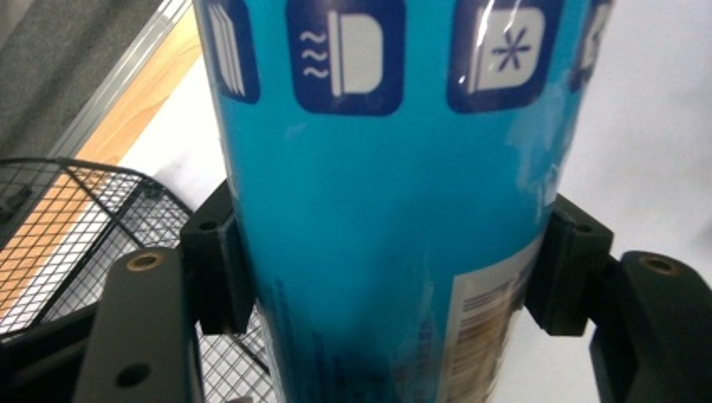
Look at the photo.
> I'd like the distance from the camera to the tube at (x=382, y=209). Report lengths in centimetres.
About 5.6 centimeters.
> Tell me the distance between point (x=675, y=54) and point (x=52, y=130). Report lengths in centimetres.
About 143.9 centimeters.
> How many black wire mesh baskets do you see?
There is one black wire mesh basket.
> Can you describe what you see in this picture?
A shiny blue package with dark blue and white icons is between my two black gripper fingers, with a black wire mesh basket on the left and a white surface behind.
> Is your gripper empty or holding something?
Holding something
